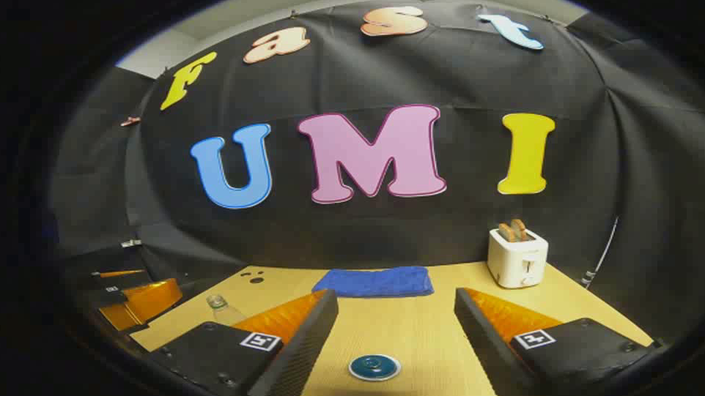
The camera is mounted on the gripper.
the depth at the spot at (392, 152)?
About 66.3cm
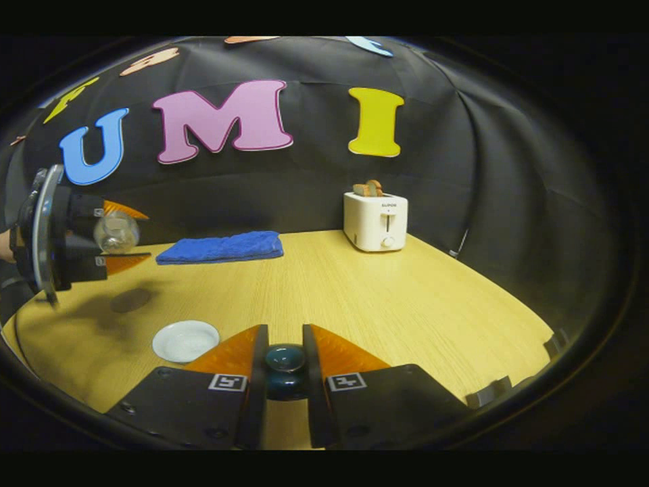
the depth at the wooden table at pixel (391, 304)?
About 34.2cm
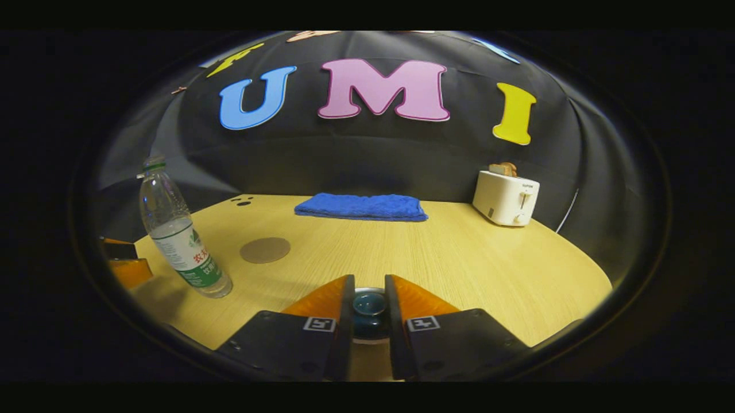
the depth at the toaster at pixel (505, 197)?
About 39.7cm
